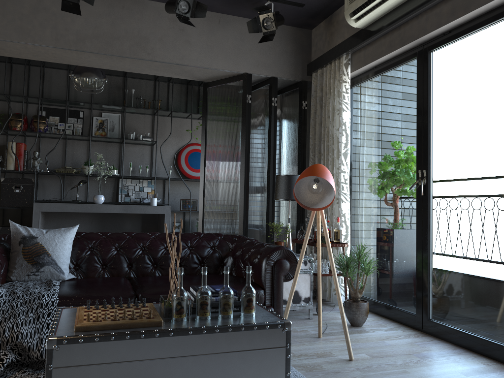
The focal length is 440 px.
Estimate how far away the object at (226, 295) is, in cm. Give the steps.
Opposite edges: (226, 266), (226, 318)
Physical size: about 29.8 cm
Apparent size = 318 - 266 = 52 px
Depth = focal length * physical size / apparent size = 440 * 29.8 / 52 = 252.2 cm
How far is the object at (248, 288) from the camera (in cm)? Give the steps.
Opposite edges: (249, 265), (247, 316)
Physical size: about 29.6 cm
Apparent size = sqrt((249 - 247)^2 + (316 - 265)^2) = 51 px
Depth = focal length * physical size / apparent size = 440 * 29.6 / 51 = 255.4 cm
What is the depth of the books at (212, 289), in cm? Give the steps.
Opposite edges: (189, 291), (237, 290)
Physical size: about 29.8 cm
Apparent size = sqrt((237 - 189)^2 + (291 - 290)^2) = 48 px
Depth = focal length * physical size / apparent size = 440 * 29.8 / 48 = 273.2 cm
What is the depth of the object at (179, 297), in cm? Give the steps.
Opposite edges: (179, 267), (179, 321)
Physical size: about 29.8 cm
Apparent size = 321 - 267 = 54 px
Depth = focal length * physical size / apparent size = 440 * 29.8 / 54 = 242.8 cm
